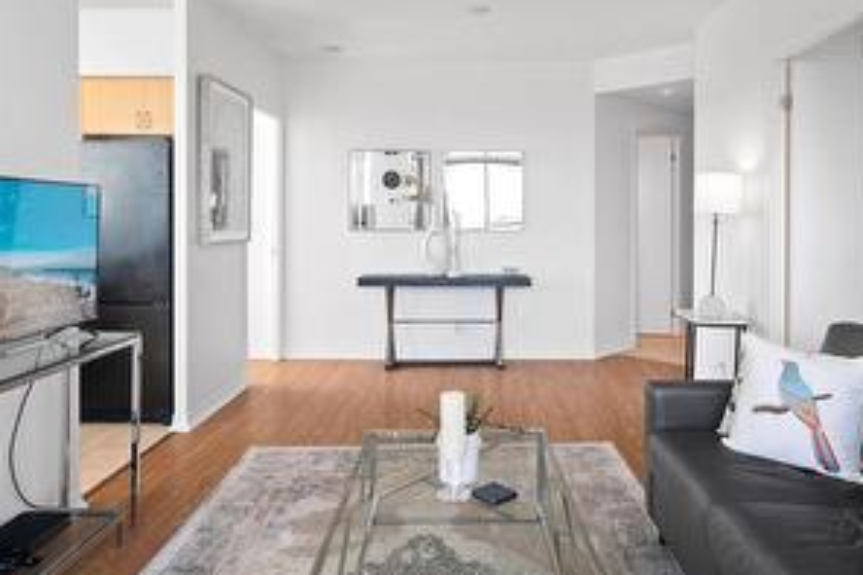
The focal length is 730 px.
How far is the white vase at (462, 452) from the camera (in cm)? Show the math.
Endpoints: (458, 390), (458, 502)
Real size ≈ 34.8 cm
Size in pixels = 502 - 390 = 112 px
Distance = focal length · real size / size in pixels = 730 · 34.8 / 112 = 226.8 cm
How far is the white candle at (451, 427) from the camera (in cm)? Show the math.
Endpoints: (453, 390), (451, 456)
Real size ≈ 20.5 cm
Size in pixels = √((453 - 451)² + (456 - 390)²) = 66 px
Distance = focal length · real size / size in pixels = 730 · 20.5 / 66 = 226.7 cm
